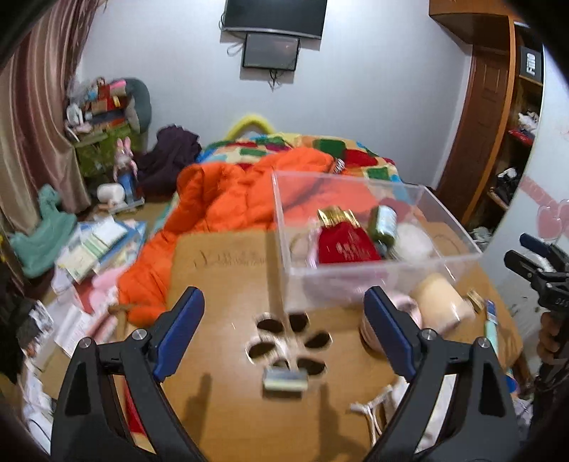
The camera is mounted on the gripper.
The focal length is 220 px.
What distance separates the orange jacket near (x=230, y=199) from the camera? Use centimetres. No need to be exact. Number only.
Answer: 38
What depth does the camera see the green jar near (x=383, y=223) at? Use centimetres. No need to be exact. Number only.
Answer: 26
Find the depth of the red pouch near (x=347, y=245). Use centimetres. No need to be exact. Number only.
Answer: 22
How far away from the viewer does the small silver block near (x=286, y=379) sit? Use centimetres. No need to be exact. Number only.
Answer: 14
How far is the cream bottle near (x=441, y=300) from the floor near (x=155, y=211)? Use centimetres. No need to be exact. Number only.
Answer: 92
Is the cream bottle near (x=441, y=300) at less than 30 cm from the camera?
Answer: yes
Along the viewing direction, how far away is the floor near (x=155, y=211)? Use centimetres. No need to be exact. Number only.
Answer: 77
I want to know how far pixel (x=236, y=226) is from the camera. Use centimetres. No need to be exact. Number only.
Answer: 33
